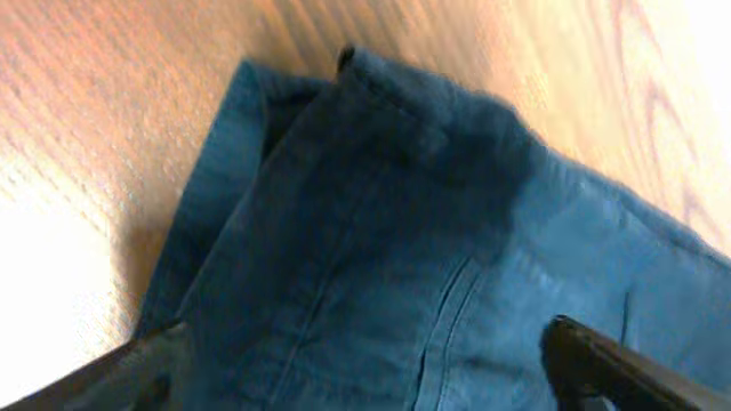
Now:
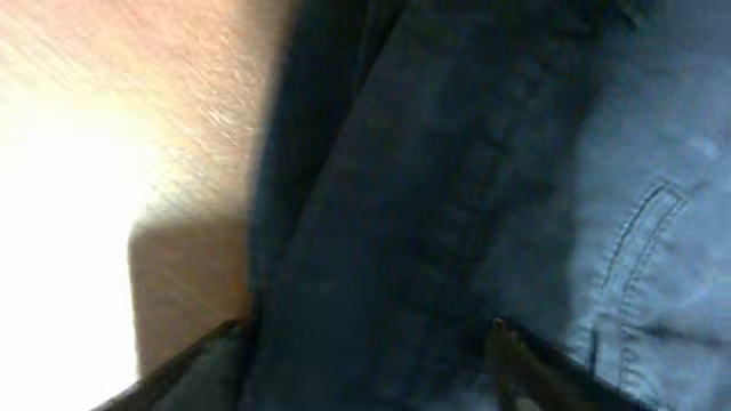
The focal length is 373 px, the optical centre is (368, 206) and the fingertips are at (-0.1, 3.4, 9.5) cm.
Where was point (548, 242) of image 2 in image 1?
[386, 286]
